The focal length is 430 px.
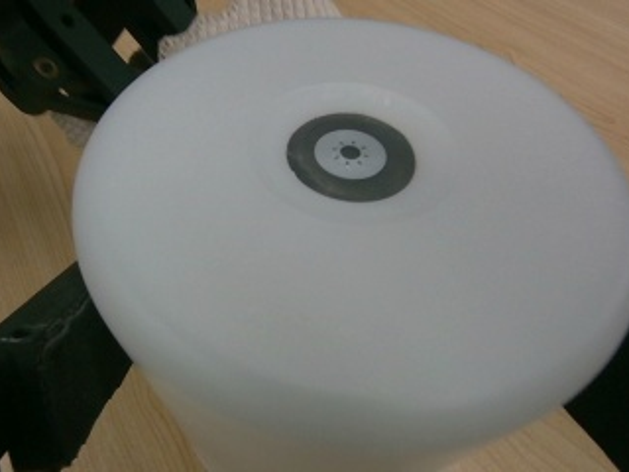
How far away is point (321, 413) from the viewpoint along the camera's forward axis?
0.140 feet

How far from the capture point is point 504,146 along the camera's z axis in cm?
6.4

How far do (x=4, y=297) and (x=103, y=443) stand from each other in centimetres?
8.2

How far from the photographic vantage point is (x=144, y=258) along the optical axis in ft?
0.164

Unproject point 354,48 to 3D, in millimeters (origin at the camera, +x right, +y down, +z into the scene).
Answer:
(7, -34, 77)

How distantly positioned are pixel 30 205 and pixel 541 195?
230mm

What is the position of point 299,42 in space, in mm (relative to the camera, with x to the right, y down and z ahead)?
(-3, -35, 77)

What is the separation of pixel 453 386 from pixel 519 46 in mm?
343

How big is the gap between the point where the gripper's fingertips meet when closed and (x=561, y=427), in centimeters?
11.7

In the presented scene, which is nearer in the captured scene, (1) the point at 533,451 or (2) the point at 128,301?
(2) the point at 128,301

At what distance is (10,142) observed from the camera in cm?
23.4

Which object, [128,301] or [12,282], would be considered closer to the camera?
[128,301]

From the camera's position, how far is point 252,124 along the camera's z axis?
6.4 centimetres

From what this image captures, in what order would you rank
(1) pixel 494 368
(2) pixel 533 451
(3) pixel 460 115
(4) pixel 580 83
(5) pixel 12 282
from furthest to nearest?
(4) pixel 580 83, (5) pixel 12 282, (2) pixel 533 451, (3) pixel 460 115, (1) pixel 494 368

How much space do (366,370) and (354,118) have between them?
3.8 centimetres

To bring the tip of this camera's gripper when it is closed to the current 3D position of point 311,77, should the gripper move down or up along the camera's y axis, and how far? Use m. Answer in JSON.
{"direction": "up", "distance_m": 0.035}

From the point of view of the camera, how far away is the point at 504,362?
0.046 metres

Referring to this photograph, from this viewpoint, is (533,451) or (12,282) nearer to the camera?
(533,451)

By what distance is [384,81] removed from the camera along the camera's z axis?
7.2 centimetres

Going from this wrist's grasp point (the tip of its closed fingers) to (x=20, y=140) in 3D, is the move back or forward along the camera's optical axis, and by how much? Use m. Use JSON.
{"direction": "forward", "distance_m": 0.122}

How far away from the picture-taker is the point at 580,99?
283mm

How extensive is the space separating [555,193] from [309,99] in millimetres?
38

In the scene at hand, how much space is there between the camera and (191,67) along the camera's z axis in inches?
2.79

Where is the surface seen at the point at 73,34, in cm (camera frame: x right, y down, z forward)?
(-6.4, -5.3, 10.8)

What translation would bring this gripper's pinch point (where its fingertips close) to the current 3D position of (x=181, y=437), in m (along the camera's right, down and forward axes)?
(-0.049, 0.063, 0.036)

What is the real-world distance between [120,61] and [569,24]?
35.8 centimetres

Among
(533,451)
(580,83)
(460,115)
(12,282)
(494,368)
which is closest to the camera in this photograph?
(494,368)
